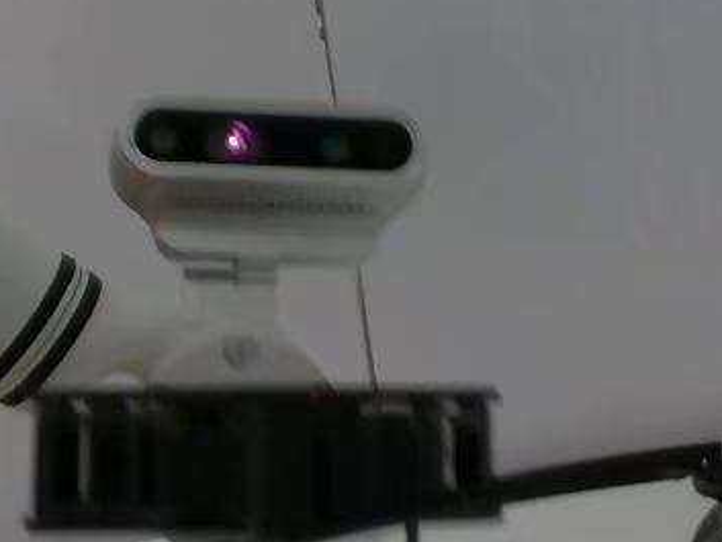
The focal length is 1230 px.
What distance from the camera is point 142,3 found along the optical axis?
75.6 cm

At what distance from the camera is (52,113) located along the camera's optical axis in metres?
0.77

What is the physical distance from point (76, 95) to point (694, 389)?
0.47m

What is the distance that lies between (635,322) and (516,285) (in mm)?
91

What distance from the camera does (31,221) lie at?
0.78 metres

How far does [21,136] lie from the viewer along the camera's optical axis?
2.514ft

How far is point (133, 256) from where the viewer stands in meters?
0.80

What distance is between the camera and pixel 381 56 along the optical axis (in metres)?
0.79

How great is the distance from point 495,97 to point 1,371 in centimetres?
45.3

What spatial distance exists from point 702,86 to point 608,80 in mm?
66

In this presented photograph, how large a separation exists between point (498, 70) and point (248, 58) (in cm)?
16.3

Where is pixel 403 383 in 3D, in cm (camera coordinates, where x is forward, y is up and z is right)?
(85.3, -7.7, 3.0)

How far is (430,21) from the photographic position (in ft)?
2.58

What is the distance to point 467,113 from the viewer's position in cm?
80.7

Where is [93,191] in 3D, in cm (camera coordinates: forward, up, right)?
(78.3, 5.0, -16.9)

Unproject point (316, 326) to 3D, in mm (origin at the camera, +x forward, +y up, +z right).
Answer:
(832, -37, -30)

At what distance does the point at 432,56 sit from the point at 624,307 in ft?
0.74

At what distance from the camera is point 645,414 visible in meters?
0.89
